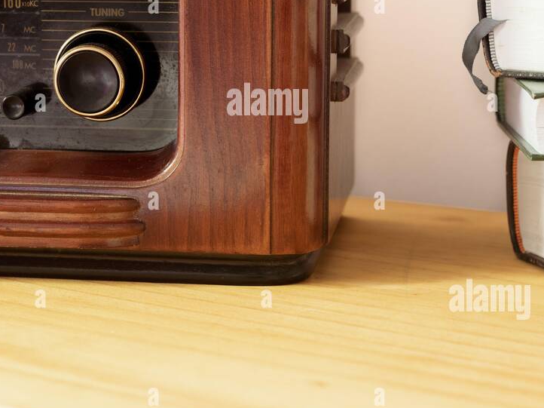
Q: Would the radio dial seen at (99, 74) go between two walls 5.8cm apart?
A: Yes.
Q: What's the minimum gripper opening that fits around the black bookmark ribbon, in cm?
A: 0.6cm.
